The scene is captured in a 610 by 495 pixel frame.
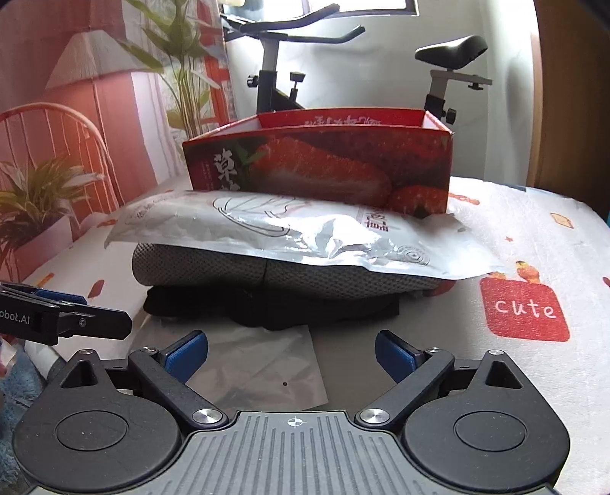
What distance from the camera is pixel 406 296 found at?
0.23 metres

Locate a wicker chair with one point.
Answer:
(57,152)

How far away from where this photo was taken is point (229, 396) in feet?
0.57

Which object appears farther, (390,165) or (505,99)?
(505,99)

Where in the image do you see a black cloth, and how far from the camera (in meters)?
[275, 308], 0.211 meters

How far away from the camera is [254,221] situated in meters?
0.17

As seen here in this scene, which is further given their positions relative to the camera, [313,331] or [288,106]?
[288,106]

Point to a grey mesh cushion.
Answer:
[305,278]

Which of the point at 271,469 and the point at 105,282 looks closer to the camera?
the point at 271,469

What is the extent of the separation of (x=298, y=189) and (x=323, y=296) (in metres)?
0.14

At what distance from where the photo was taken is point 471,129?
897 millimetres

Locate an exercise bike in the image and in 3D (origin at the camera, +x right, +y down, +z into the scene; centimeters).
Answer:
(275,76), at (-5.8, -68.5, 86.2)

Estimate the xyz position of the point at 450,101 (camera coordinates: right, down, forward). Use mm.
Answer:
(643, -665, 875)

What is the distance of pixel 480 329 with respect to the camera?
0.618 feet

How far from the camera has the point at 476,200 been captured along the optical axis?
1.215ft

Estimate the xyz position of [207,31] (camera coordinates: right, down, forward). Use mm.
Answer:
(-260, -732, 630)

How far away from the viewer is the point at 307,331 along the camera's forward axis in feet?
0.69

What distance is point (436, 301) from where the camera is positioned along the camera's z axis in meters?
0.22

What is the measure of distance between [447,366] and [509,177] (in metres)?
0.89

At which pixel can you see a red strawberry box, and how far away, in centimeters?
(324, 164), 27.3 centimeters

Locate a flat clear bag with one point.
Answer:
(252, 369)

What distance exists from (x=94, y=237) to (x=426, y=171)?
550 mm

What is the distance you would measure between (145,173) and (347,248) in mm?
641
